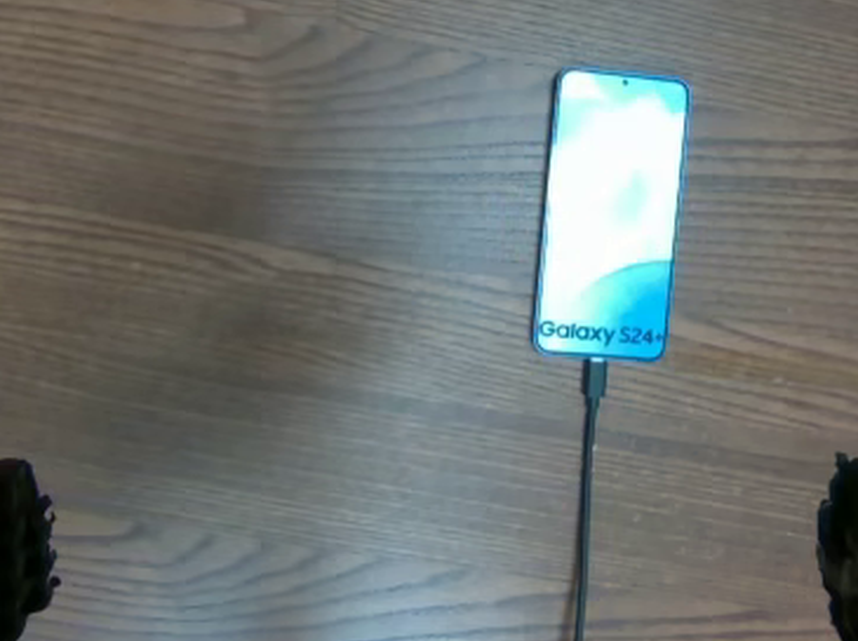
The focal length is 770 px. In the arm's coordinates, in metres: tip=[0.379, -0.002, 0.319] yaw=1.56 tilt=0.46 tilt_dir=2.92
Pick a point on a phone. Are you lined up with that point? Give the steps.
Phone: pixel (617, 151)
Where the gripper would land: (349, 296)
Offset right in the picture ≈ 0.145 m
Offset up in the picture ≈ 0.081 m
Picture right, in the arm's axes = (cos(yaw), sin(yaw)) = (cos(1.56), sin(1.56)) = (0.011, 1.000)
Picture up, in the arm's axes = (-sin(yaw), cos(yaw)) = (-1.000, 0.011)
Move = offset right × picture right + offset up × picture up = 0.145 × (0.011, 1.000) + 0.081 × (-1.000, 0.011) = (-0.079, 0.146) m
New position = tip + move = (0.379, -0.002) + (-0.079, 0.146) = (0.300, 0.144) m
Length of the move = √((-0.079)² + 0.146²) = 0.166 m
Lined up (within 0.02 m)? 0.166 ≥ 0.02, so no
